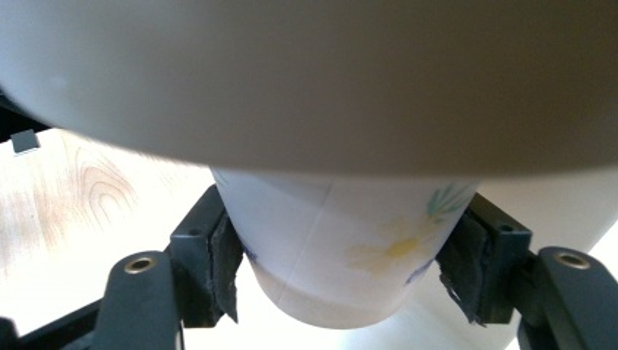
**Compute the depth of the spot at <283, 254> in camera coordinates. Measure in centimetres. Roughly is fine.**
6 centimetres

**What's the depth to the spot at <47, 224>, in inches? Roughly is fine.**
10 inches

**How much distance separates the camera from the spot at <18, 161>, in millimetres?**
309 millimetres

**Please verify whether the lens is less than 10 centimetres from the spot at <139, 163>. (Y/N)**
N

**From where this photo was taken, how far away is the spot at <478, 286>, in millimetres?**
73 millimetres

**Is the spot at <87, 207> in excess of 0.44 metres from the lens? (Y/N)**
N

